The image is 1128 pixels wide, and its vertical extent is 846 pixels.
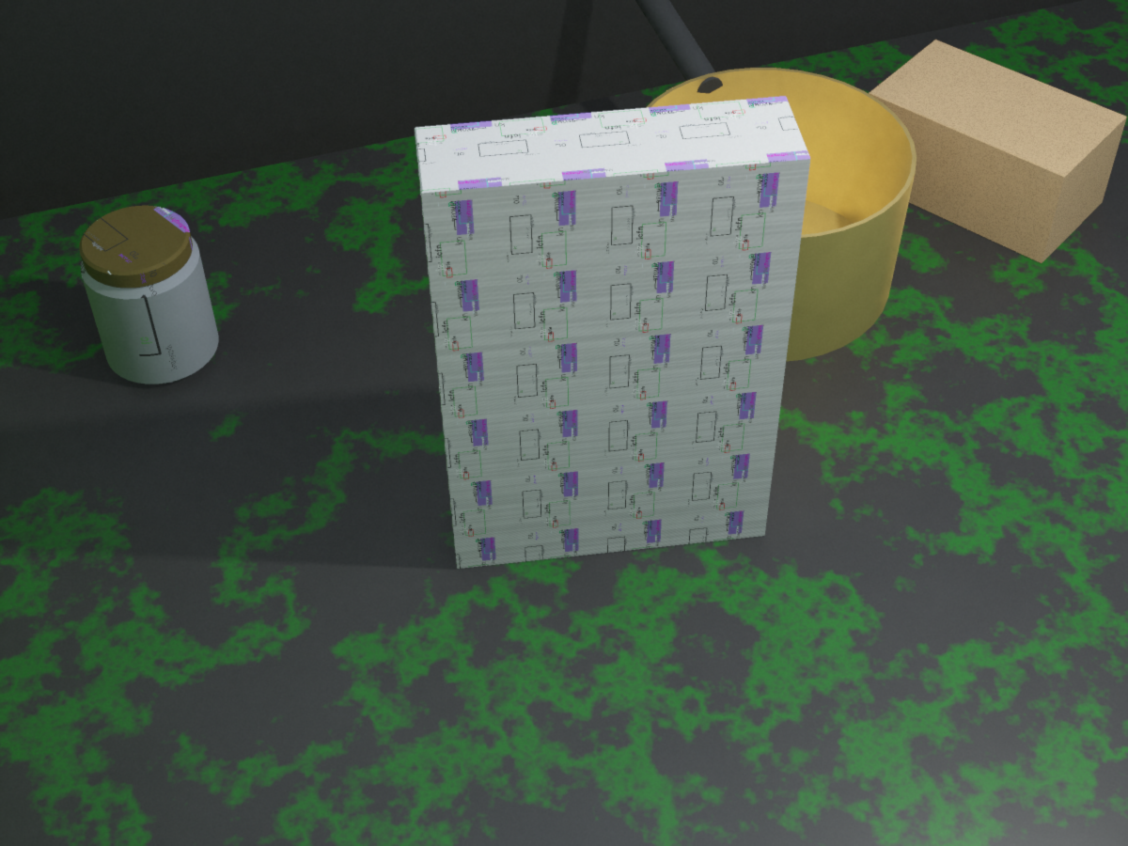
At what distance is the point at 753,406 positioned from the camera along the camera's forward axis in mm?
928

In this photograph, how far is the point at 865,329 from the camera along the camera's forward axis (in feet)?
3.760

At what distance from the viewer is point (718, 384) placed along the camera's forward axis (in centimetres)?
91.1

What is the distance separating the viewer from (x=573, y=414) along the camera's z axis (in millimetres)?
913

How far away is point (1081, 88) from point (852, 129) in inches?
11.63

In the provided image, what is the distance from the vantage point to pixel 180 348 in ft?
3.597

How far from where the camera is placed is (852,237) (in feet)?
3.469

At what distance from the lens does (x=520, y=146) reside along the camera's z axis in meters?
0.813

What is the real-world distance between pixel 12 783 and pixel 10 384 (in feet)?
1.087

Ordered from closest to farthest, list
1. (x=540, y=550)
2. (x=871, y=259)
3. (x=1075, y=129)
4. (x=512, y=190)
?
(x=512, y=190) → (x=540, y=550) → (x=871, y=259) → (x=1075, y=129)

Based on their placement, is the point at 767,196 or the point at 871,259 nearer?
the point at 767,196

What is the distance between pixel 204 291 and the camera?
109.9 centimetres

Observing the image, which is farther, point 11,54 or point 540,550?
point 11,54

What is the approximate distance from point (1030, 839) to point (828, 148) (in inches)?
21.92

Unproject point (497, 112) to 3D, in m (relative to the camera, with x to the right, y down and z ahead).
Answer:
(-0.058, -0.273, 1.397)

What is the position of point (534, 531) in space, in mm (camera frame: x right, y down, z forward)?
(-18, 67, 983)

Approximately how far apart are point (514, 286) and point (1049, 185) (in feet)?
1.646

